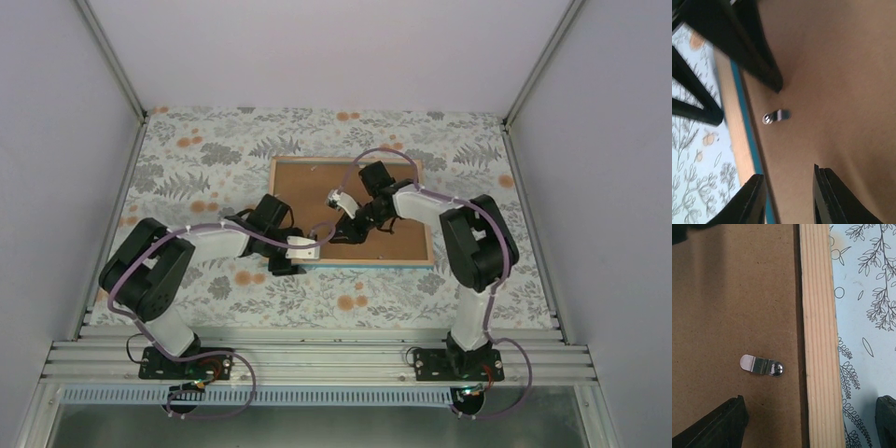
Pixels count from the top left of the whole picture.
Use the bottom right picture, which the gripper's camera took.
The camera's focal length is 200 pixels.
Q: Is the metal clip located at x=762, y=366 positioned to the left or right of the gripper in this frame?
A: Left
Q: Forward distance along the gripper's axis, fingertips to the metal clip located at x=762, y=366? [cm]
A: 1.0 centimetres
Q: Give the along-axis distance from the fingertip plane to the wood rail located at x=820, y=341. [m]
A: 0.011 metres
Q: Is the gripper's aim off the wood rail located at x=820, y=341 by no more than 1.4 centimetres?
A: No
